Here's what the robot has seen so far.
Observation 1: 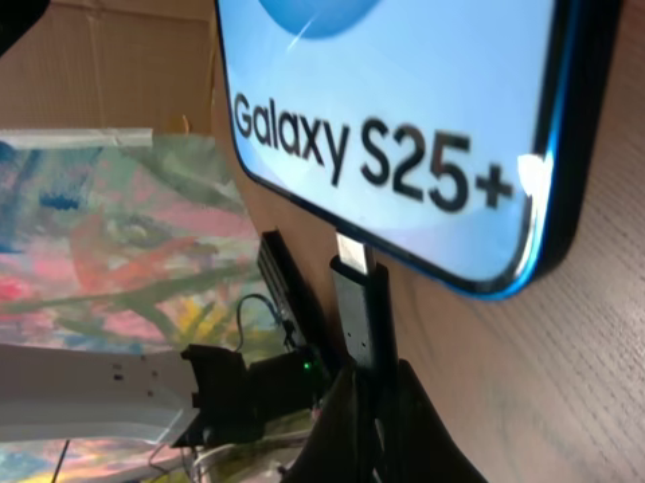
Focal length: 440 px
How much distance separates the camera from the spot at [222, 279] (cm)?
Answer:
Around 118.7 centimetres.
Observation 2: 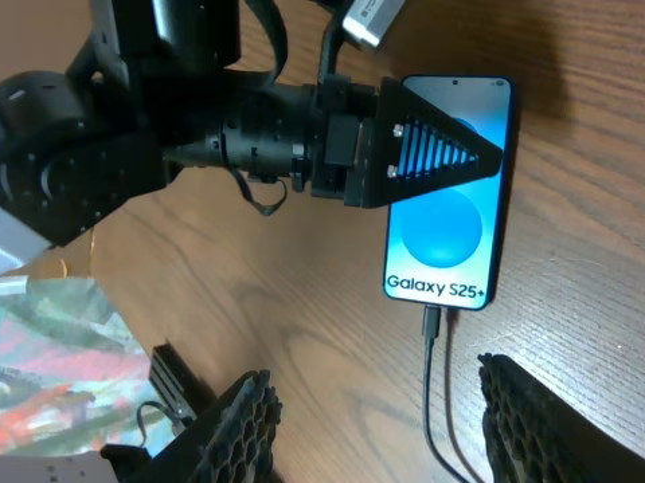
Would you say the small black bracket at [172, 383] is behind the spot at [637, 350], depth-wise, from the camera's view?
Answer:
Yep.
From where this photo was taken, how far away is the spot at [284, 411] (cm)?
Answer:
Around 47.3 centimetres.
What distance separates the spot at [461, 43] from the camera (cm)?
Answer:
Around 30.2 centimetres.
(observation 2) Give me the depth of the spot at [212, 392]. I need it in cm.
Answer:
Around 58.1 centimetres.
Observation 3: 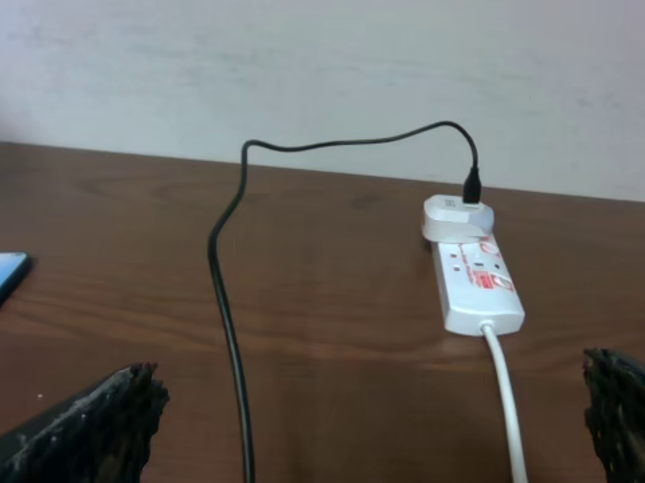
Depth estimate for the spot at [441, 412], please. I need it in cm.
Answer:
Around 28.1 centimetres.
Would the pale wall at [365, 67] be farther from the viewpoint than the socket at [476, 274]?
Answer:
Yep.
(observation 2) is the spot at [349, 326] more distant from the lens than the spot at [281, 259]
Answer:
Nope.
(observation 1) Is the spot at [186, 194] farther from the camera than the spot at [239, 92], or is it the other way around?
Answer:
The spot at [186, 194].
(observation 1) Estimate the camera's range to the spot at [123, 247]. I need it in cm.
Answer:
Around 99.6 centimetres.
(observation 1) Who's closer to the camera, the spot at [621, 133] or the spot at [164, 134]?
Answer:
The spot at [621, 133].
